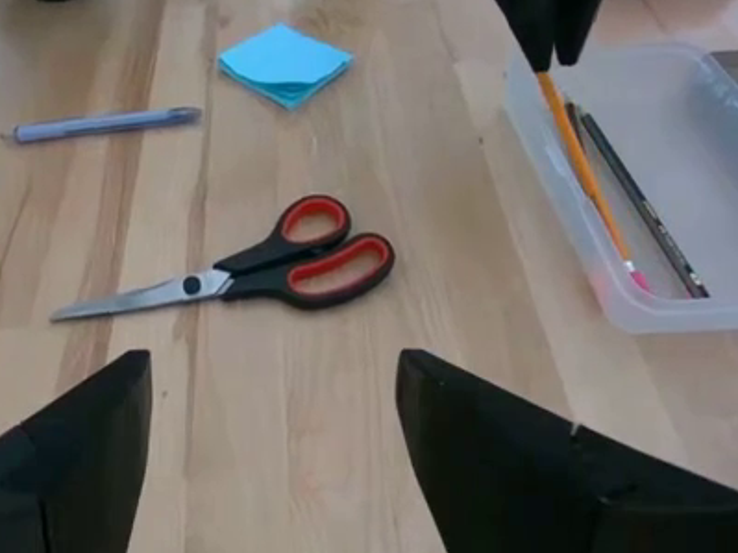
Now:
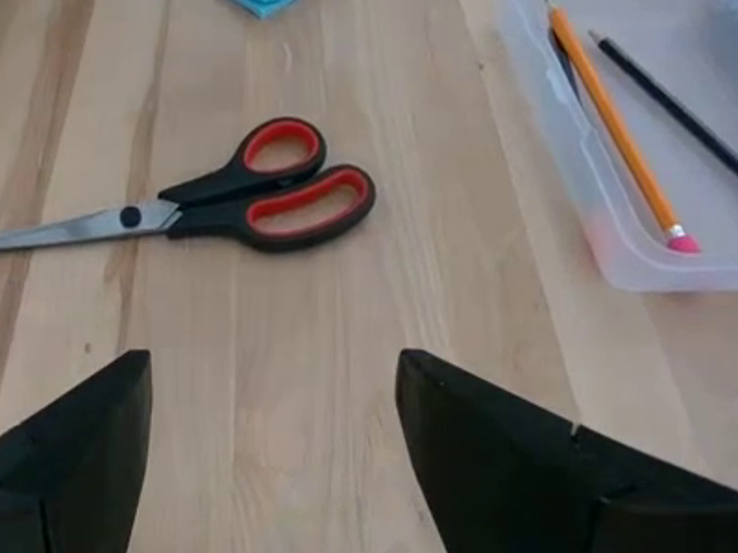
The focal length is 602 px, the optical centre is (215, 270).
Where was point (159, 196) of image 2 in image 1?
[214, 267]
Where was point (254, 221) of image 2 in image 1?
[294, 283]
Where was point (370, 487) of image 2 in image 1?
[404, 502]
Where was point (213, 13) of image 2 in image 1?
[248, 109]
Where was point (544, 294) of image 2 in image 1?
[546, 336]
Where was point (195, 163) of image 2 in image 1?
[241, 238]
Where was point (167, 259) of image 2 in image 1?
[224, 320]
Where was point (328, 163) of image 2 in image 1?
[353, 232]
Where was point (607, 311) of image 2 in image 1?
[602, 348]
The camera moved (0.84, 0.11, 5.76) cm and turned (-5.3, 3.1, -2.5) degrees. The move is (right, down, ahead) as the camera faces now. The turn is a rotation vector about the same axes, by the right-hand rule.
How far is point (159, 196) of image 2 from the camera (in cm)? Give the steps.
Match in image 1: (214, 267)
Lens distortion: small
Corrected for the turn = (214, 267) rotated by (5.3, -3.1, 2.5) degrees = (183, 210)
Disparity in x = 183 − 159 = 24 px
Pixels from centre = 183 − 215 = -32 px
Depth = (focal length × move right − pixels from centre × move ahead) ÷ disparity = (602 × 0.84 − (-32) × 5.76) ÷ 24 = (505.68 − (-184.32)) ÷ 24 = 690 ÷ 24 = 28.8 cm
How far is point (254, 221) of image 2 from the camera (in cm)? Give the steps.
Match in image 1: (294, 283)
Lens distortion: small
Corrected for the turn = (294, 283) rotated by (5.3, -3.1, 2.5) degrees = (262, 230)
Disparity in y = 230 − 221 = 9 px, too small to triangulate
Depth ≈ 28.3 cm
